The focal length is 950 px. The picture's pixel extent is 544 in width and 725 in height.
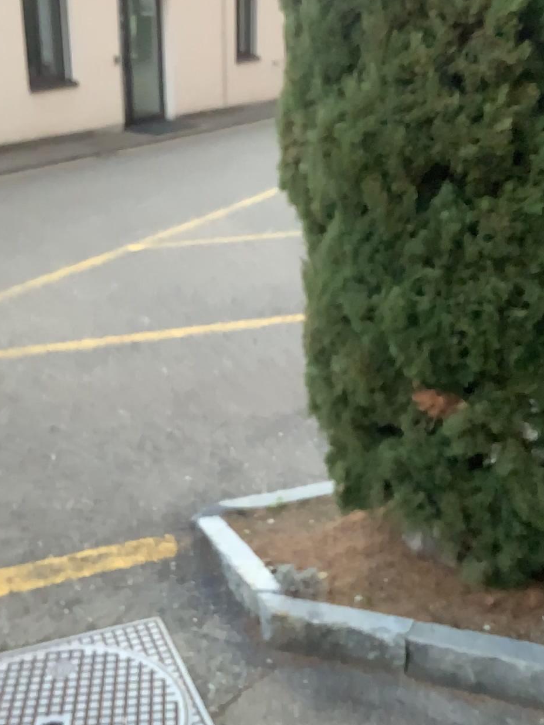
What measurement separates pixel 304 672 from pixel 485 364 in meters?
0.86

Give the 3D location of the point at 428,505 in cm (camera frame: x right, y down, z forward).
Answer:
(38, 35, 230)

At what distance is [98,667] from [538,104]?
1.65 metres

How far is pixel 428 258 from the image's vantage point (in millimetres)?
1983

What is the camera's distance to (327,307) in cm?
224

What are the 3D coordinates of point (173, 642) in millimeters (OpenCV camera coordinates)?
(-256, 722, 2435)

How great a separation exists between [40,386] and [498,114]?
291 centimetres

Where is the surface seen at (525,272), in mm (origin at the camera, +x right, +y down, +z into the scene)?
(519, -185, 1957)

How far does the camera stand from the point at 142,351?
15.6ft

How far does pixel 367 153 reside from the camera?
196 centimetres

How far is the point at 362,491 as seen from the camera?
2.39 m

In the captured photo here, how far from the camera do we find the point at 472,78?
6.07ft

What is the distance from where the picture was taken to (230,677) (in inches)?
90.0

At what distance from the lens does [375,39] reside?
186cm

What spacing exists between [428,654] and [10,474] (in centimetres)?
181

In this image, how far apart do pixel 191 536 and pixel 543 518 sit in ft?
3.75

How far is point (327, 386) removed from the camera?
2.37m
